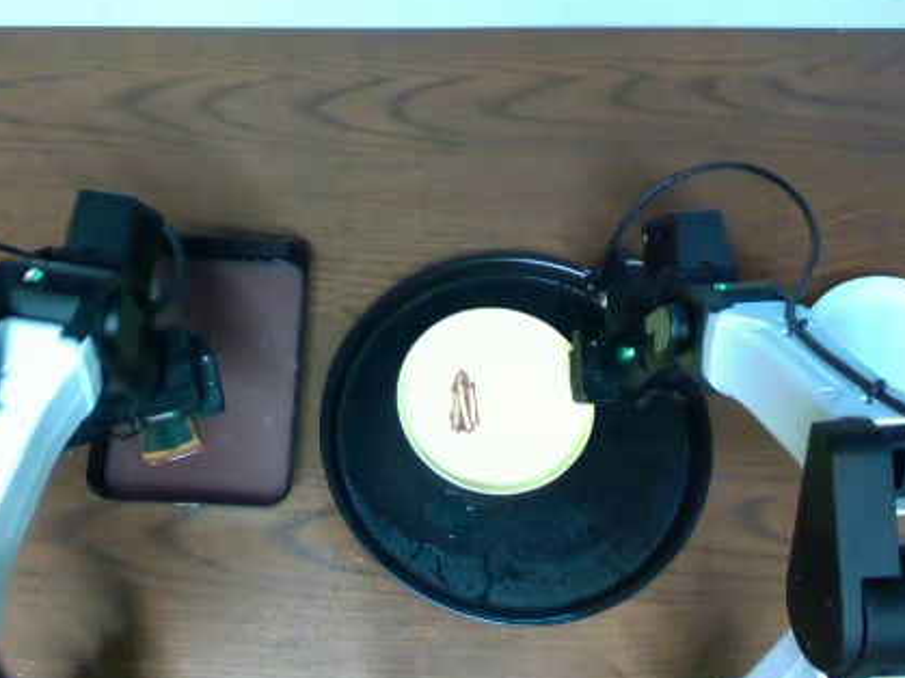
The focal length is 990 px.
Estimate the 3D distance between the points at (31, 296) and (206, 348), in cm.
22.3
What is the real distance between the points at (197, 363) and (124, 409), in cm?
7.4
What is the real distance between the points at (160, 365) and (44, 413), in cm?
21.5
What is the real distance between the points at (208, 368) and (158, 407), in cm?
5.1
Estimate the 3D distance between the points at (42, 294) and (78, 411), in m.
0.068
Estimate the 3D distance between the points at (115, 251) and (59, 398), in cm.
13.5
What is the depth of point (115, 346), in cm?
57.0
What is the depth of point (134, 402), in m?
0.696
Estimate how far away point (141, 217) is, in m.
0.650
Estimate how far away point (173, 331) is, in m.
0.734
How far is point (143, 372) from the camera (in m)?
0.675
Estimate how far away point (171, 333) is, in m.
0.734
